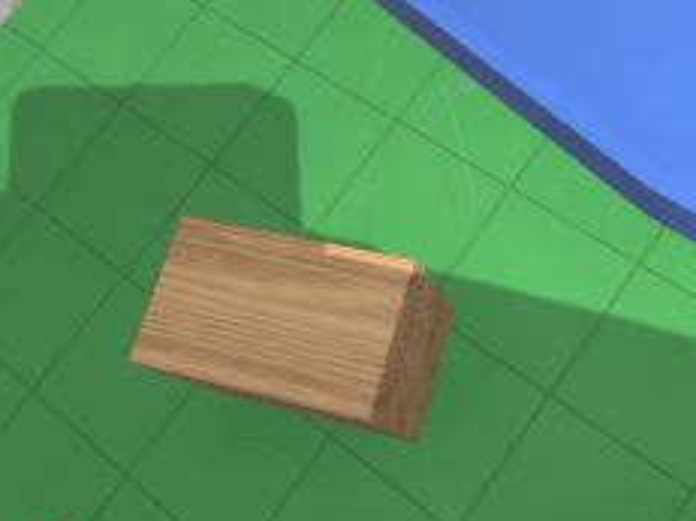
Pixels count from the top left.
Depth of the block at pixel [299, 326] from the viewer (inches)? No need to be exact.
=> About 8 inches
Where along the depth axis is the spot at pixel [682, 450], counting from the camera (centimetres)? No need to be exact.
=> About 21 centimetres
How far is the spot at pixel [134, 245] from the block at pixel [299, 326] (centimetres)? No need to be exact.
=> About 11 centimetres
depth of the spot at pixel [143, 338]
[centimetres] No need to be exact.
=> About 22 centimetres
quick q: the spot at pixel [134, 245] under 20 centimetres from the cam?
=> No
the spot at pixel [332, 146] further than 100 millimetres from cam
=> Yes
